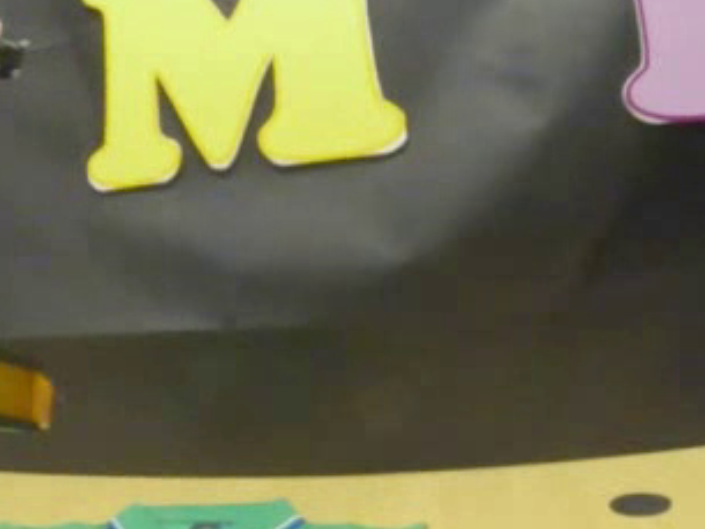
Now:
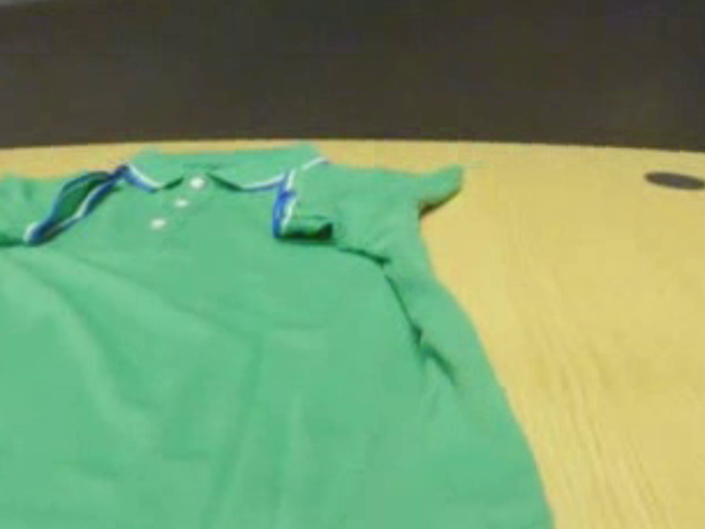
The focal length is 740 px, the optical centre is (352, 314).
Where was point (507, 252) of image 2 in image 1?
out of view
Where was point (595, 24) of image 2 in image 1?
[557, 342]
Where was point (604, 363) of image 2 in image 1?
out of view
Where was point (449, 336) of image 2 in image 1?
out of view
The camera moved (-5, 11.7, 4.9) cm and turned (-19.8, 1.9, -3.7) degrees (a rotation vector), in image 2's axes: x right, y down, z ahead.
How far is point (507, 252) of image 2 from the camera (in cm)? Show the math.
Same point in image 1: out of view, so can't triangulate
Estimated depth ≈ 41.5 cm
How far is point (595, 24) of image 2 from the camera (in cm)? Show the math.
Same point in image 1: (557, 342)
Lens distortion: too large to triangulate
Estimated depth ≈ 63.2 cm
